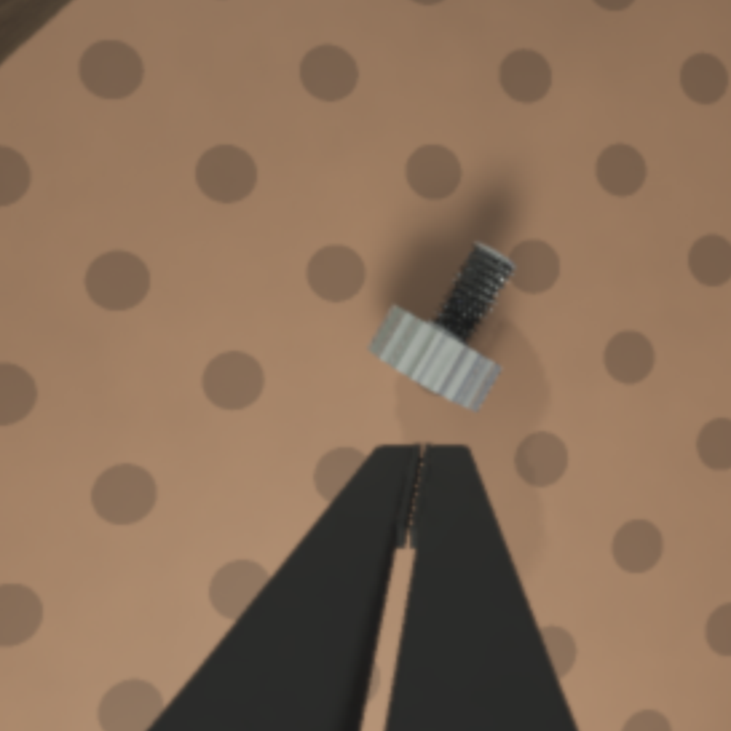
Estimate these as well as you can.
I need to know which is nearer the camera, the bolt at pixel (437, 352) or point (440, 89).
Looks like the bolt at pixel (437, 352).
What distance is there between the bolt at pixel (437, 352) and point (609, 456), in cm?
Looks like 10.2 cm.
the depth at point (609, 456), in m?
Roughly 0.284 m.
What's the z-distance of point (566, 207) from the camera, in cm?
27.4 cm from the camera.
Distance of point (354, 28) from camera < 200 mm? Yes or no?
no
